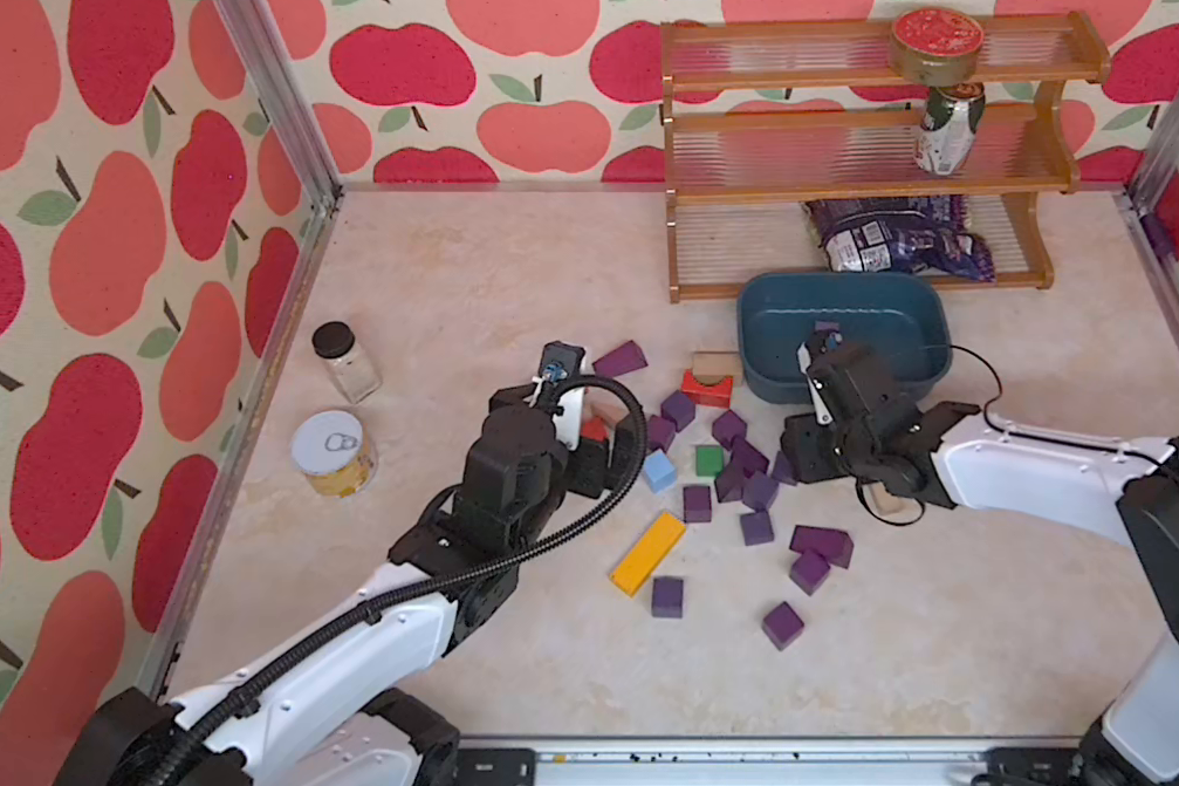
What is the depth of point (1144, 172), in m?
1.223
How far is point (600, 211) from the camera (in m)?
1.208
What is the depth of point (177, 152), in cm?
91.8
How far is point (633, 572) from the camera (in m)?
0.880
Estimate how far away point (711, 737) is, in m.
0.785
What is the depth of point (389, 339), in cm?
108.2
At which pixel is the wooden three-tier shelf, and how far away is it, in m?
(924, 141), 1.001 m
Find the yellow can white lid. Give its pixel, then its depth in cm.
(330, 446), 91.3 cm
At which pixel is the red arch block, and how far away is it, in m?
(718, 396), 0.996 m
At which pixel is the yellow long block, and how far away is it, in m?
(657, 539), 0.901 m
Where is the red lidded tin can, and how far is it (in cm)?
(929, 45), 91.1 cm
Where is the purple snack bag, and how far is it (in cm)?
(856, 233), 108.9 cm
